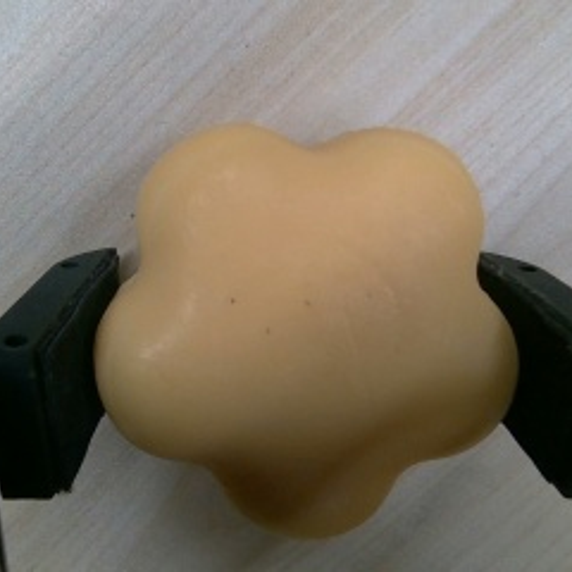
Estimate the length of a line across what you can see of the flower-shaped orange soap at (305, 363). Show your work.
Physical span ~ 5.4 cm
Opposite edges: (298, 537), (315, 147)
Span in the image = sqrt((315 - 298)**2 + (537 - 147)**2) = 390 px
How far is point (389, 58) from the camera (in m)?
0.10
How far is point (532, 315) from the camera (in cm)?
7.8
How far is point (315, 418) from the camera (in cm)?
6.5
